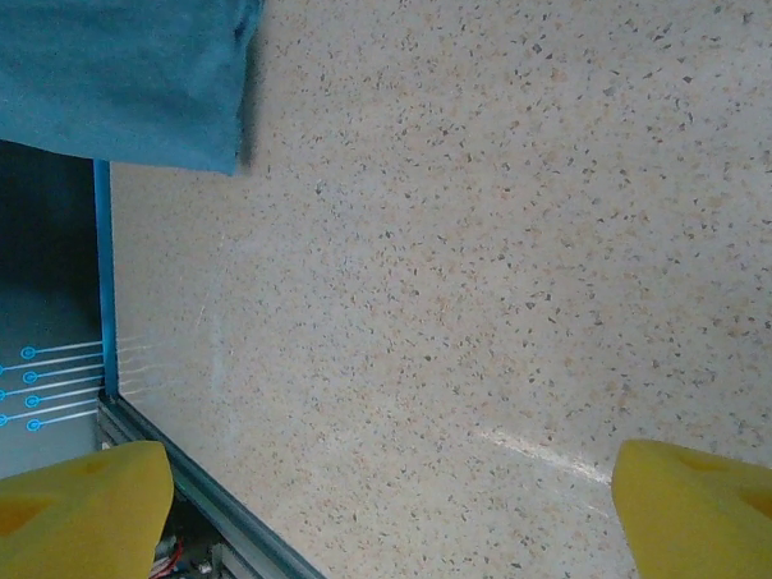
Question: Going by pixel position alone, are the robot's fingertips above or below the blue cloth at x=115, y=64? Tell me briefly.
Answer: In the camera image, the robot's fingertips are below the blue cloth at x=115, y=64.

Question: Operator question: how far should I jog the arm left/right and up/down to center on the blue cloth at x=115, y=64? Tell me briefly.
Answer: 7.4 inches to the left and 2.1 inches up.

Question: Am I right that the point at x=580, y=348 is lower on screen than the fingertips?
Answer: No.

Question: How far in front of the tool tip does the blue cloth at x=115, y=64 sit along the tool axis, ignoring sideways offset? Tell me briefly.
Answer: 11.9 inches.

